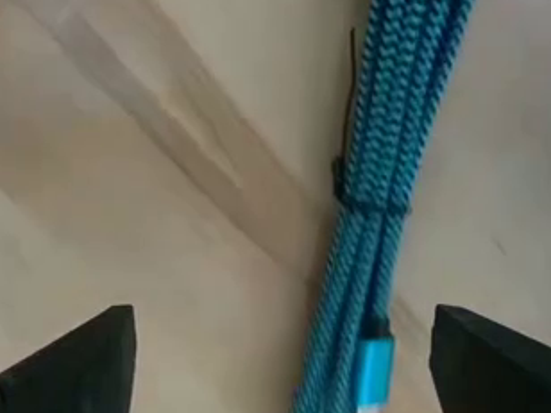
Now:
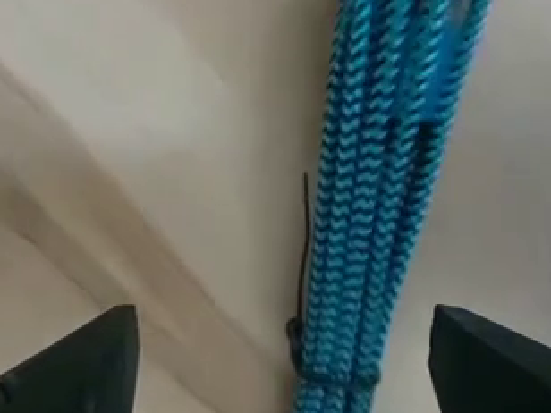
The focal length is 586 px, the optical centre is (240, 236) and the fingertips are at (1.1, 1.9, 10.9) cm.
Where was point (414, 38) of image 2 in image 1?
out of view
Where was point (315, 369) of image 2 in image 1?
[356, 198]
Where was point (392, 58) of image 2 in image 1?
out of view
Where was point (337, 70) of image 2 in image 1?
out of view
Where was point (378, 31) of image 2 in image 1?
out of view
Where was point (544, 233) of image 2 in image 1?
[550, 89]
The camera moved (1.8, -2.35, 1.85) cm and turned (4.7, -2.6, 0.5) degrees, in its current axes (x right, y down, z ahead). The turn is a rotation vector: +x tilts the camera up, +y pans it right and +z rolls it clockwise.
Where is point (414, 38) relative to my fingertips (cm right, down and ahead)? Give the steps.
Same point in image 1: out of view, so can't triangulate
Estimated depth ≈ 9.8 cm
Right of the camera = (x − centre x) × depth ÷ focal length = (414 − 240) × 9.8 ÷ 586 = 2.9 cm
Down from the camera = (y − centre y) × depth ÷ focal length = (38 − 236) × 9.8 ÷ 586 = -3.3 cm
Offset = (right, down, depth) − fingertips = (2.9, -3.3, 9.8) − (1.1, 1.9, 10.9) = (1.8, -5.2, -1.1) cm
Between the fingers? no
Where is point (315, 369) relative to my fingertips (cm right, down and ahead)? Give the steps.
Same point in image 1: (356, 198)
Lens distortion: small
Corrected for the turn = (356, 198) rotated by (-4.7, 2.6, -0.5) degrees = (384, 245)
Parallax in y = 245 − 369 = -124 px
Pixels from centre = 245 − 236 = 9 px
Depth = (focal length × move down − pixels from centre × move ahead) ÷ parallax = (586 × (-2.35) − 9 × 1.85) ÷ (-124) = (-1377.1 − 16.65) ÷ (-124) = -1393.75 ÷ (-124) = 11.2 cm
Right of the camera = (x − centre x) × depth ÷ focal length = (315 − 240) × 11.2 ÷ 586 = 1.4 cm
Down from the camera = (y − centre y) × depth ÷ focal length = (369 − 236) × 11.2 ÷ 586 = 2.5 cm
Offset = (right, down, depth) − fingertips = (1.4, 2.5, 11.2) − (1.1, 1.9, 10.9) = (0.3, 0.6, 0.3) cm
Between the fingers? yes
